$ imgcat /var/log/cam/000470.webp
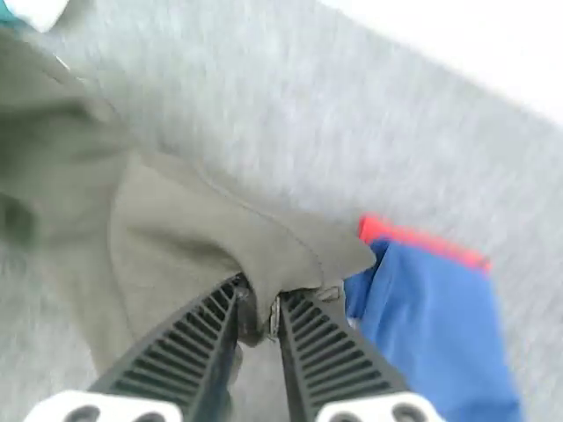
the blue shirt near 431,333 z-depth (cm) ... 32.3
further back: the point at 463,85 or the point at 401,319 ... point at 463,85
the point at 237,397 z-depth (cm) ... 30.1
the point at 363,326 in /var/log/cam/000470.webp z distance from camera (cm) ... 28.9
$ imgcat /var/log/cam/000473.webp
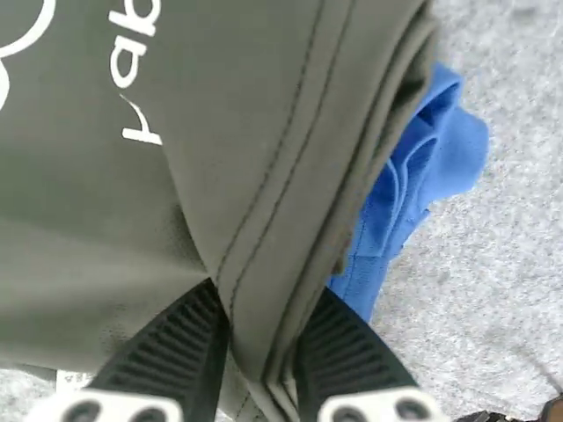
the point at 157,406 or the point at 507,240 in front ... point at 157,406
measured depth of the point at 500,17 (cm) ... 15.5
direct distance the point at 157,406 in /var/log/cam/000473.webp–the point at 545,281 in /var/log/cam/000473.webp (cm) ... 20.7
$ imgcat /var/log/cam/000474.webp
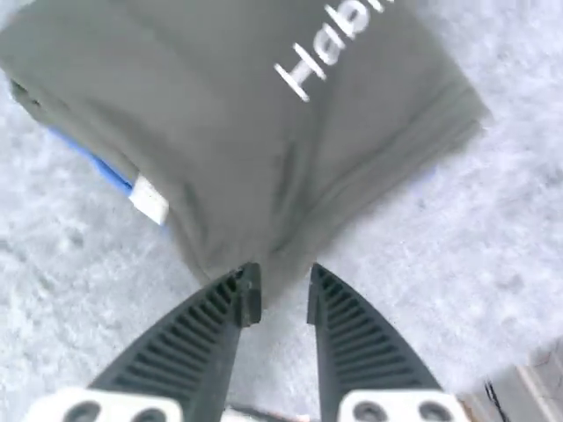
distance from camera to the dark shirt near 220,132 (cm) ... 19.9
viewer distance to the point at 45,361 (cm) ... 26.4
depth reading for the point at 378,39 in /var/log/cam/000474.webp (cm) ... 19.8
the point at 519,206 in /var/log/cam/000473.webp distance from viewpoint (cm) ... 19.0
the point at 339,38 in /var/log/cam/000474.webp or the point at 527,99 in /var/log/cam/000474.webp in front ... point at 339,38 in /var/log/cam/000474.webp
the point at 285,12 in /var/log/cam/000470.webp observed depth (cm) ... 41.8
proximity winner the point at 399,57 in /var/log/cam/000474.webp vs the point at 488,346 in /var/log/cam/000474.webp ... point at 399,57 in /var/log/cam/000474.webp
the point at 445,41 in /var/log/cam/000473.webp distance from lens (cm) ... 15.9
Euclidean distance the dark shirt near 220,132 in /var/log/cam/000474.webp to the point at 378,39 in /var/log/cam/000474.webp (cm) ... 9.2
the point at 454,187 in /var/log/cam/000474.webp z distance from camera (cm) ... 24.7
